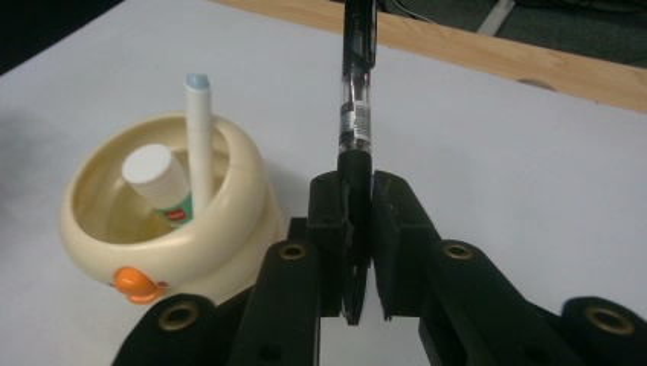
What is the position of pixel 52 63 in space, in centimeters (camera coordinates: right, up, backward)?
(-33.5, 14.8, -40.7)

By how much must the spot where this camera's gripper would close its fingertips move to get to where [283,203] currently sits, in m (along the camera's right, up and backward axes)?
(-0.040, -0.010, -0.150)

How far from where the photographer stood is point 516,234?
9.11 inches

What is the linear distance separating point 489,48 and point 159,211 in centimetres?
38.8

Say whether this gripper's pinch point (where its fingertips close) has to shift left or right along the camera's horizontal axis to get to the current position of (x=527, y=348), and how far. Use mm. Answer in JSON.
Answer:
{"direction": "right", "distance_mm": 21}

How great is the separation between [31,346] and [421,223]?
273 mm

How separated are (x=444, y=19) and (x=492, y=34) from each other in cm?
24.3

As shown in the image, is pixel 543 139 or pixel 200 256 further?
pixel 543 139

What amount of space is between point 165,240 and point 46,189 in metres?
0.233

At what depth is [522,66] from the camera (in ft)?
1.184

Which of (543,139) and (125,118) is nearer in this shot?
(543,139)

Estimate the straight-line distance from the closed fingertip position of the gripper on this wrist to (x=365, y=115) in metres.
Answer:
0.031

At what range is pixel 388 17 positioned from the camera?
43.7cm

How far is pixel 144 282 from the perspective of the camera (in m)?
0.141

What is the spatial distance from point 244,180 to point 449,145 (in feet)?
0.629

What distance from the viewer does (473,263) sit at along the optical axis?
0.220ft

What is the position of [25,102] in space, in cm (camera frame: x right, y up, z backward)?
(-33.2, 8.9, -36.7)

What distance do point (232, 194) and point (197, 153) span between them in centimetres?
3.7

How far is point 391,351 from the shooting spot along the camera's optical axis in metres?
0.197

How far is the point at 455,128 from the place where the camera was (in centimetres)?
29.1

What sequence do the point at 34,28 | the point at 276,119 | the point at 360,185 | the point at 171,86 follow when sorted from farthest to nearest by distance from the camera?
the point at 34,28
the point at 171,86
the point at 276,119
the point at 360,185

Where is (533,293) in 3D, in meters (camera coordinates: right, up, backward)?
(0.133, -0.070, -0.208)

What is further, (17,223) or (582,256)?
(17,223)

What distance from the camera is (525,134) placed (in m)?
0.281

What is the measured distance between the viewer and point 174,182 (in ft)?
0.555

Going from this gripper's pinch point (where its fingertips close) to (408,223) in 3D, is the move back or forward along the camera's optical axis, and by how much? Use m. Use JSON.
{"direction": "back", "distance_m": 0.037}

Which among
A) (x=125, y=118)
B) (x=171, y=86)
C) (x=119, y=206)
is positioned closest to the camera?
(x=119, y=206)
